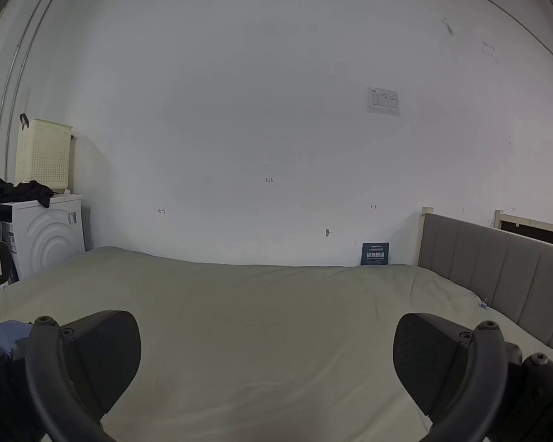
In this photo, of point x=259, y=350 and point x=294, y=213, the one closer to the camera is point x=259, y=350.
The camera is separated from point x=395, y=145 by 119 cm.
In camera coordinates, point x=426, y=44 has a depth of 107 cm.
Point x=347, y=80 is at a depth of 113 cm.
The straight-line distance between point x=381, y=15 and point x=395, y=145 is 99 cm.
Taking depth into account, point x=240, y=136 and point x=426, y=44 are 151 cm apart.
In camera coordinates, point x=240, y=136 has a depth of 119 cm.
